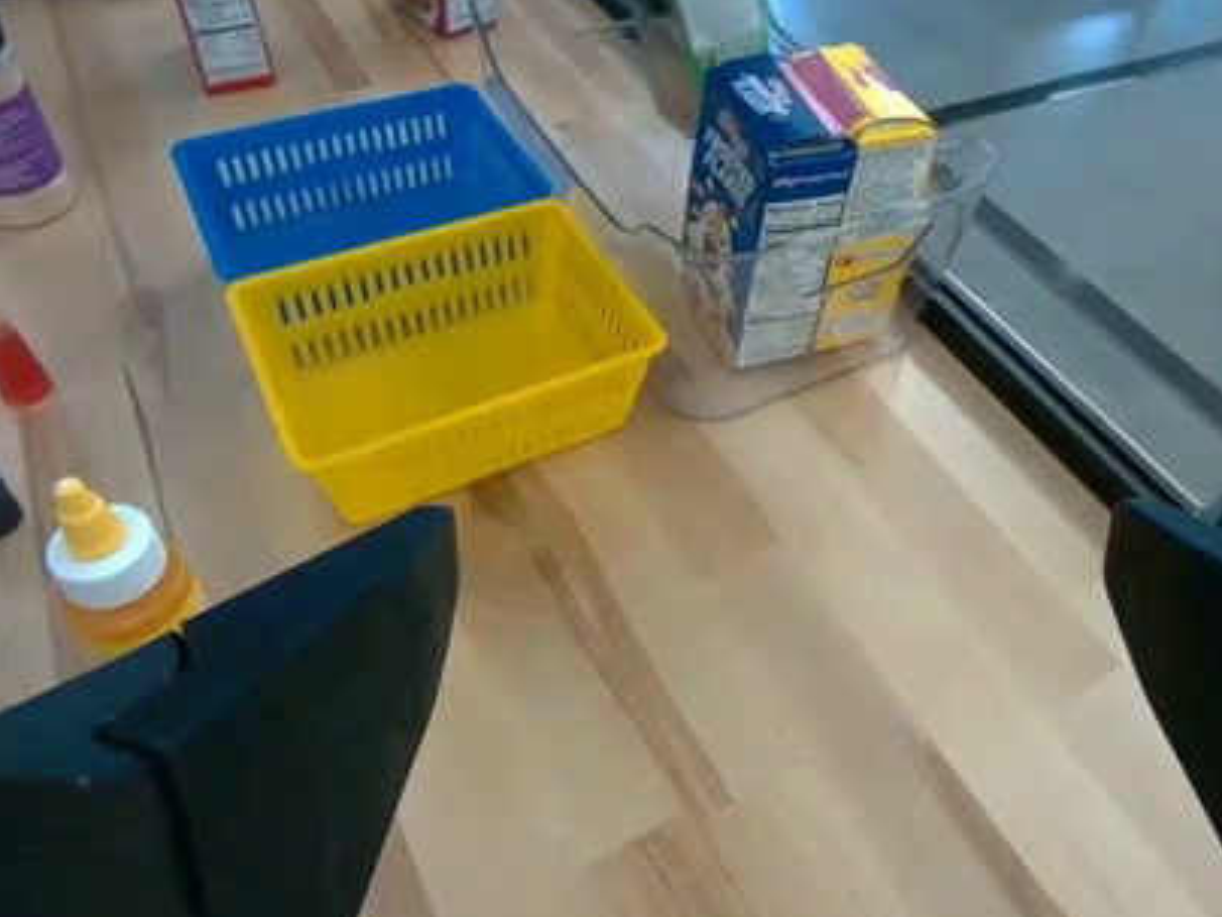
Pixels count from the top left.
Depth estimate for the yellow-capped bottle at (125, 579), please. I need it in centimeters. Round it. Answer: 27
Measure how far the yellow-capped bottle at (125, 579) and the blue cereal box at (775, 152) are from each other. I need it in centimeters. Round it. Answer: 26
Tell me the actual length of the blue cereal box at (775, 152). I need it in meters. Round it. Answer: 0.13
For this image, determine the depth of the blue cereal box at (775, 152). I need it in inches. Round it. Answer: 15
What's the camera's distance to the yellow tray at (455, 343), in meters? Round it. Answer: 0.47
